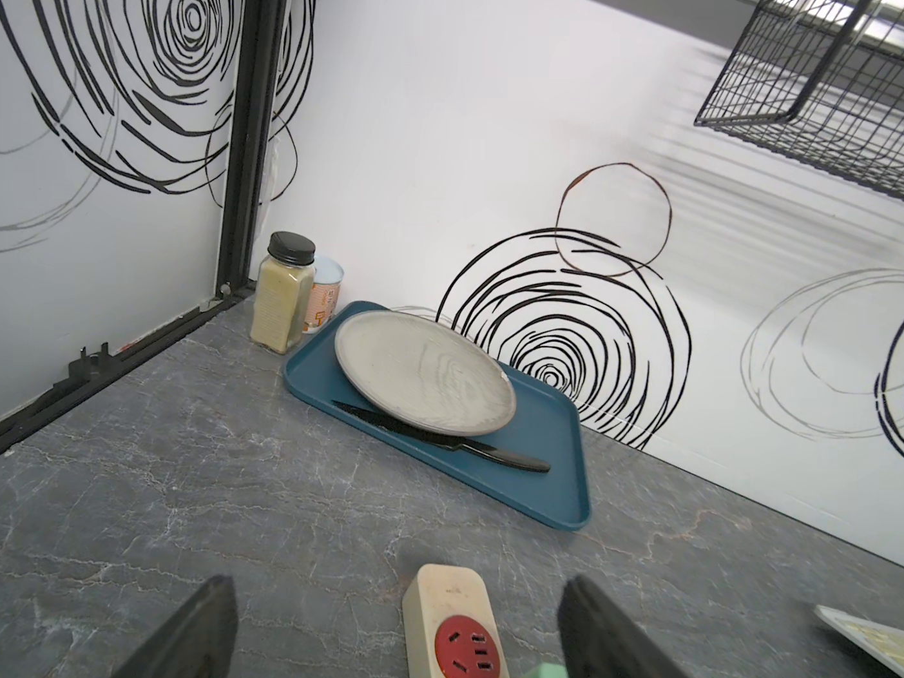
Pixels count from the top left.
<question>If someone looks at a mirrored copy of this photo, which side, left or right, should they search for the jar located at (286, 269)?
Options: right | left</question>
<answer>right</answer>
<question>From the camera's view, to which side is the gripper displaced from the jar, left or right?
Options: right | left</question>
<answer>right</answer>
